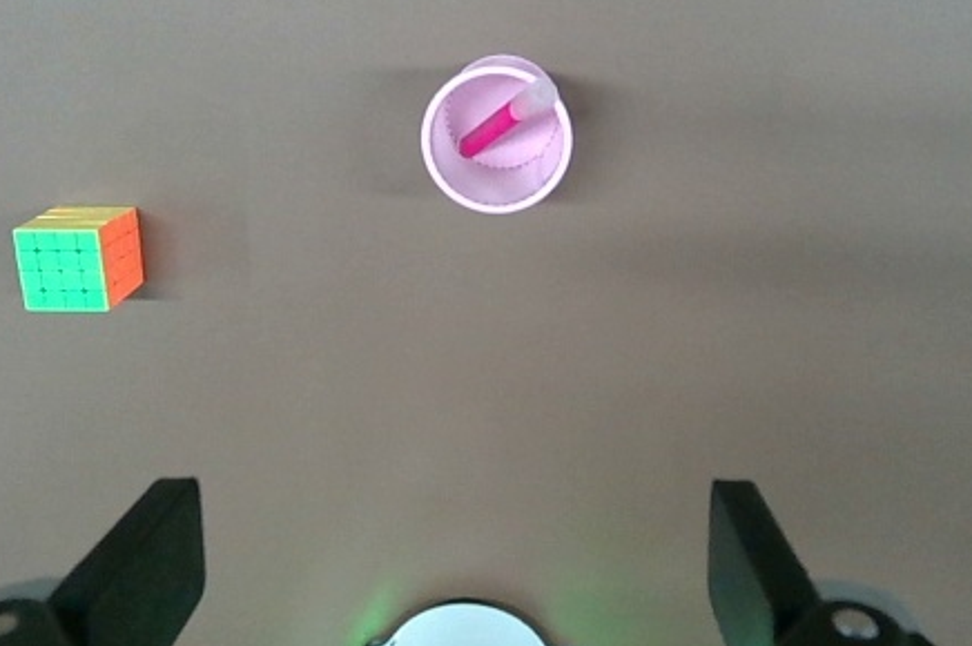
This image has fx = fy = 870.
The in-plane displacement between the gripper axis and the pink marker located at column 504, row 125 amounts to 0.005 meters to the right and 0.080 meters up.
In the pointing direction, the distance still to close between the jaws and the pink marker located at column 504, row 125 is 0.402 meters.
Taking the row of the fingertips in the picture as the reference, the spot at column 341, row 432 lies above it.
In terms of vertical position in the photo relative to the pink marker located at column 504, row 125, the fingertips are further down.
